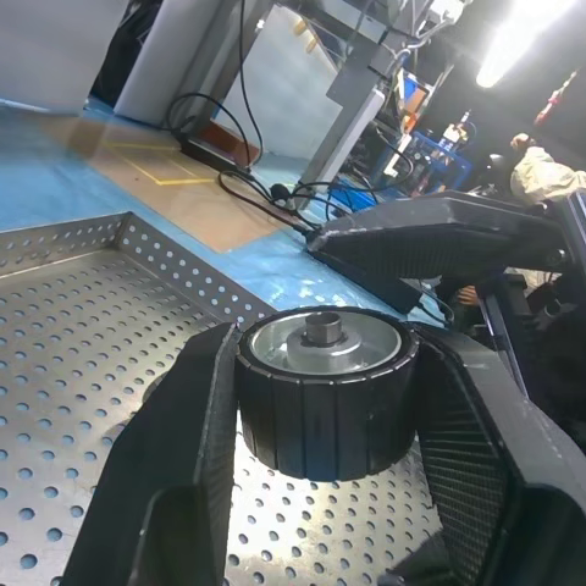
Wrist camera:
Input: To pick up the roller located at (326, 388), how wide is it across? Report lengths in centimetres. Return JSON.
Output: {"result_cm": 3.4}
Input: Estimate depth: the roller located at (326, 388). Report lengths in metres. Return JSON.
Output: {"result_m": 0.085}
